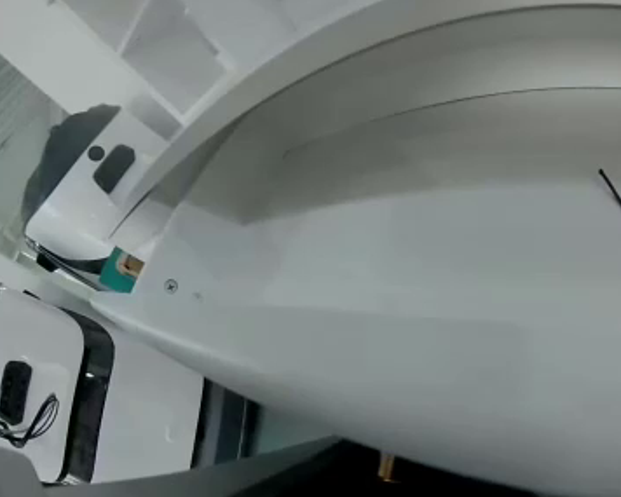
The spot at pixel 218,424 appears at a camera distance of 0.882 meters.
As for the spot at pixel 191,428 and the spot at pixel 159,442, the farther away is the spot at pixel 191,428.
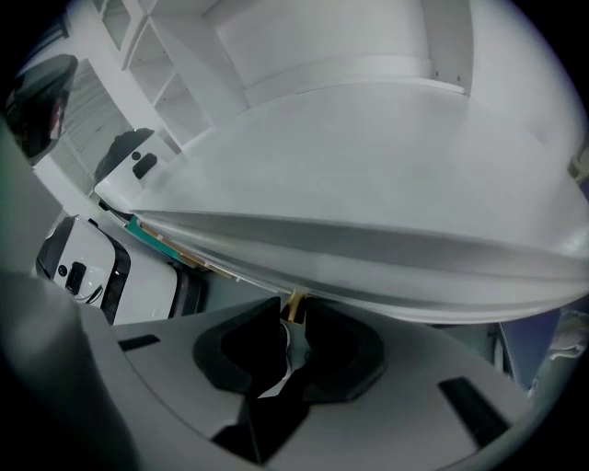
The spot at pixel 223,289 appears at a camera distance of 0.949 meters.
